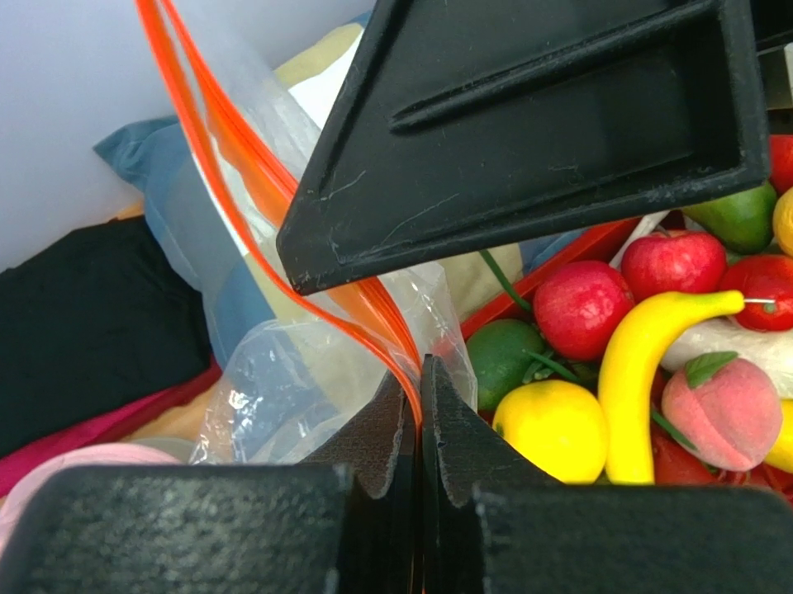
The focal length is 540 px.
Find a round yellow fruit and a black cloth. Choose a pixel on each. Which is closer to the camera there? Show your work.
Round yellow fruit: pixel (549, 421), depth ~ 35.4 cm
Black cloth: pixel (72, 335), depth ~ 53.7 cm
Depths: 35.4 < 53.7
Closer to the camera: round yellow fruit
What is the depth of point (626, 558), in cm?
3.0
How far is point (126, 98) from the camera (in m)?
0.56
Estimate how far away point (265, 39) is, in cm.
57.9
